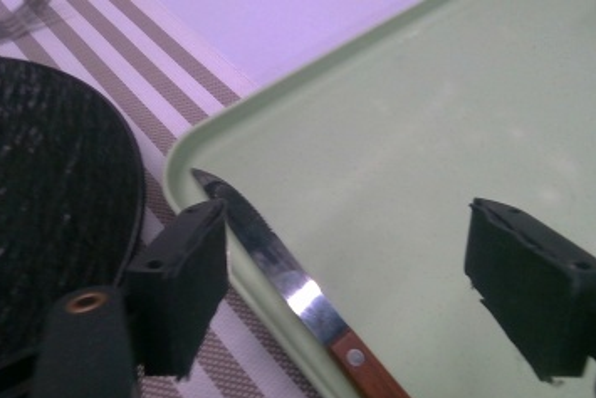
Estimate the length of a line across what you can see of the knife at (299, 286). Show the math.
Real size ≈ 1.4 cm
Edge pixels: (283, 300), (309, 279)
Size in the image = √((309 − 283)² + (300 − 279)²) = 33 px
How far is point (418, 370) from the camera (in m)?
0.143
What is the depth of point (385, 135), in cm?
20.5
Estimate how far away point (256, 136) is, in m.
0.198
